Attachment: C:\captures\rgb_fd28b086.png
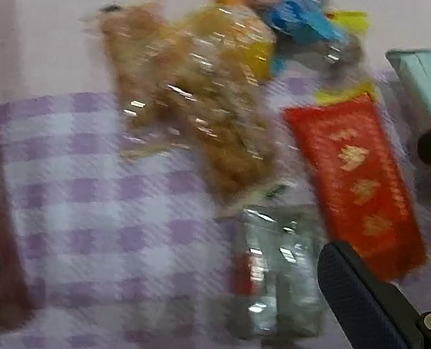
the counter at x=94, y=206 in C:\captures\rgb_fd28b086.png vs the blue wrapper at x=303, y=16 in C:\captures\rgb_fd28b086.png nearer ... counter
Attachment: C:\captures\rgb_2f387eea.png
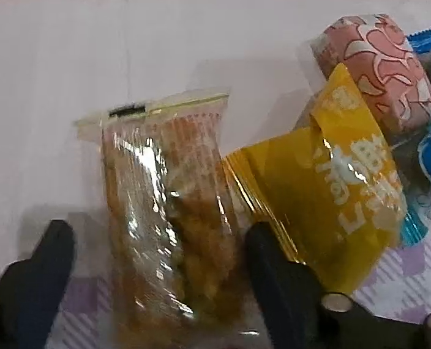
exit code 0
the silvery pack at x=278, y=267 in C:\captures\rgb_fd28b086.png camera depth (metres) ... 0.180
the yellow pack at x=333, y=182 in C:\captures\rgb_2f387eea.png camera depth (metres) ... 0.102
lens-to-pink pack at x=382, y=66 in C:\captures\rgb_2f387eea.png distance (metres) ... 0.120
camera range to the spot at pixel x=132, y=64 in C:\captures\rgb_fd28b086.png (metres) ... 0.194
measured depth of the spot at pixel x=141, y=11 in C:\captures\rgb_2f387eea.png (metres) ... 0.139
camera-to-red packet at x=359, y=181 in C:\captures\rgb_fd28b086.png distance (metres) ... 0.200
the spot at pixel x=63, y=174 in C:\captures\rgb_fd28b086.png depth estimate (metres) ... 0.178
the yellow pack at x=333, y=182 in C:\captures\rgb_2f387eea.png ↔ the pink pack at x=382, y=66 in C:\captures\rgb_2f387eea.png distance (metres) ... 0.051
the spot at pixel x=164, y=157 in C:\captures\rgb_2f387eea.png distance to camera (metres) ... 0.111
